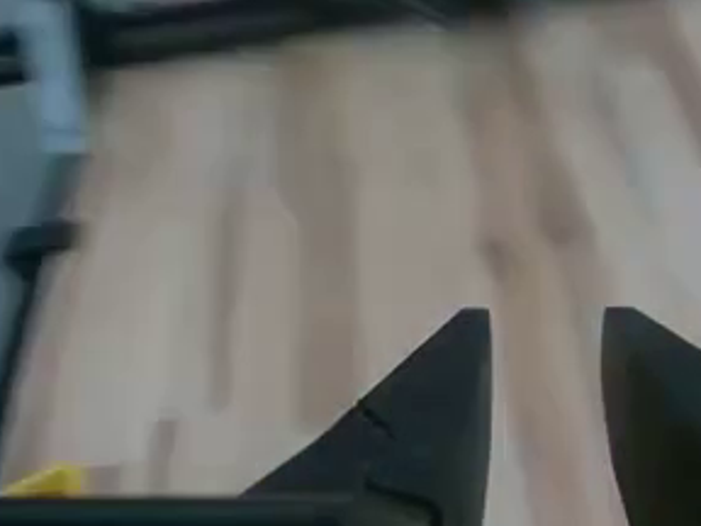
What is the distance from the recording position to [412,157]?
62.9cm

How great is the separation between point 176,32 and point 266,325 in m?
0.355

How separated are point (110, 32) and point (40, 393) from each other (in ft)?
1.180

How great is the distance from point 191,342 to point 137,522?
53.6cm

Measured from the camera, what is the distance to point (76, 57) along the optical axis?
756mm

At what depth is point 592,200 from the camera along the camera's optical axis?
0.564 m

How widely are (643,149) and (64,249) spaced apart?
452 mm

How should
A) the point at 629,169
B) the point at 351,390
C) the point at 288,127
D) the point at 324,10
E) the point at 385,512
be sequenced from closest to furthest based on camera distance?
the point at 385,512
the point at 351,390
the point at 629,169
the point at 288,127
the point at 324,10

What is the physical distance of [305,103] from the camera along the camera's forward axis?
0.694 metres

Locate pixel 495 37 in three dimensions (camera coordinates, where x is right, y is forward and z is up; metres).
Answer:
(0.133, 0.700, 0.206)

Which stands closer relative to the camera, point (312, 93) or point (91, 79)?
point (312, 93)

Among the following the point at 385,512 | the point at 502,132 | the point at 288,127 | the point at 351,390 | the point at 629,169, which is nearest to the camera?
the point at 385,512

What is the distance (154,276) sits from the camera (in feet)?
1.989

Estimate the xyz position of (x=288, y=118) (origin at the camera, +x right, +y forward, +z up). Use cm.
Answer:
(-5.1, 68.7, 12.5)

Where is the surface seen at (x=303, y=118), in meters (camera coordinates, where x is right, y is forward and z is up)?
(-0.039, 0.683, 0.125)

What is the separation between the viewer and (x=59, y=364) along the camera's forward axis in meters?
0.576

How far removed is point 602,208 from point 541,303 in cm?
9.5

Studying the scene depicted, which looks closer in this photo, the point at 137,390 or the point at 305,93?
the point at 137,390

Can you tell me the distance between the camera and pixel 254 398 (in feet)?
1.728

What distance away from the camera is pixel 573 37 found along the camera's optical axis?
0.679 metres

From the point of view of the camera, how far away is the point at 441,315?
1.752 ft

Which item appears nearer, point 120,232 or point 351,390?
point 351,390

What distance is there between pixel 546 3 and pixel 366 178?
0.865 feet
